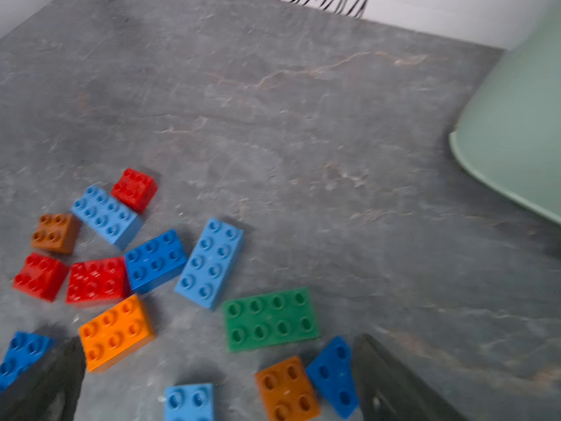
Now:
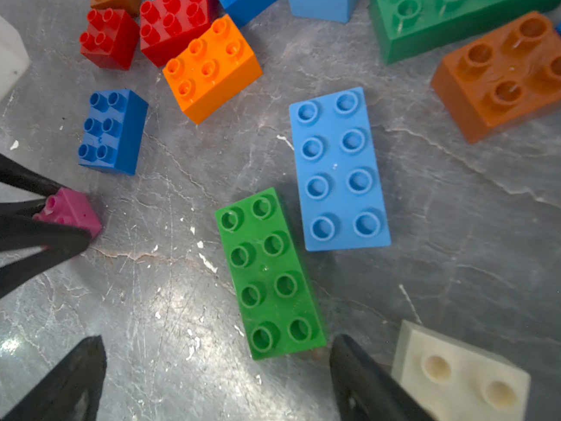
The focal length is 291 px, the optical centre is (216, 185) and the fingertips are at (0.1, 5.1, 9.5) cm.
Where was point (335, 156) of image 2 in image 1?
out of view
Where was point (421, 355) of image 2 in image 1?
out of view
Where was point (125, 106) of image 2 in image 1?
[41, 354]
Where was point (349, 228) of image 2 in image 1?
out of view
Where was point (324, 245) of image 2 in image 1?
out of view
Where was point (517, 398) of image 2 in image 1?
out of view
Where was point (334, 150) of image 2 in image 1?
out of view
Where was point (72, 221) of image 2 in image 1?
out of view
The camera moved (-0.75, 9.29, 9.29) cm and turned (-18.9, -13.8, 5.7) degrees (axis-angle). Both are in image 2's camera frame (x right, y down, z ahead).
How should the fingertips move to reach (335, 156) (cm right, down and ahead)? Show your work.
In image 1: out of view, so can't triangulate
Depth by eye ≈ 12.5 cm
Right of the camera = (x - centre x) · depth / focal length = (335 - 216) · 12.5 / 291 = 5.1 cm
Down from the camera = (y - centre y) · depth / focal length = (156 - 185) · 12.5 / 291 = -1.2 cm
Offset = (right, down, depth) - fingertips = (5.1, -1.2, 12.5) - (0.1, 5.1, 9.5) = (5.0, -6.3, 3.0) cm
Is that point where the fingertips would close? no
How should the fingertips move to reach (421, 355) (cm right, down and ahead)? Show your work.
In image 1: out of view, so can't triangulate
Depth by eye ≈ 10.1 cm
Right of the camera ≈ 7.1 cm
Down from the camera ≈ 5.5 cm
Offset = (right, down, depth) - fingertips = (7.1, 5.5, 10.1) - (0.1, 5.1, 9.5) = (7.0, 0.4, 0.6) cm
Is that point where the fingertips would close? no
